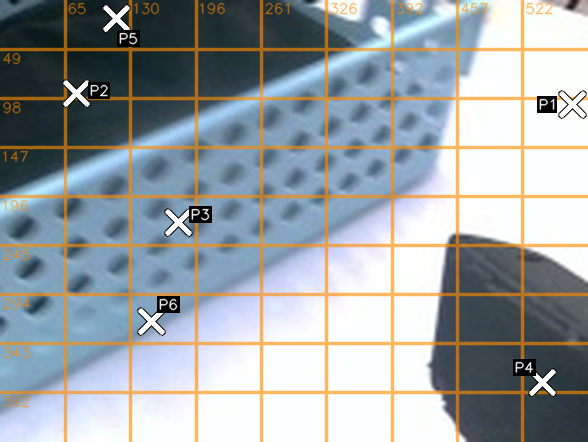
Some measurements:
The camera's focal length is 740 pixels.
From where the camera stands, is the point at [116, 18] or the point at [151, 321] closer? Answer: the point at [151, 321]
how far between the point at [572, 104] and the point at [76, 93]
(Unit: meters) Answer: roughly 0.242 meters
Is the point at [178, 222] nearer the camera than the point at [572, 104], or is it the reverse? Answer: the point at [178, 222]
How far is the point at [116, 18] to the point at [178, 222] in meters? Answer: roughly 0.167 meters
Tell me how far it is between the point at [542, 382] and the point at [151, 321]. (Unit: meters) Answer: roughly 0.192 meters
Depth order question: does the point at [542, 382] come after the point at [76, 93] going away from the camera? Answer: no
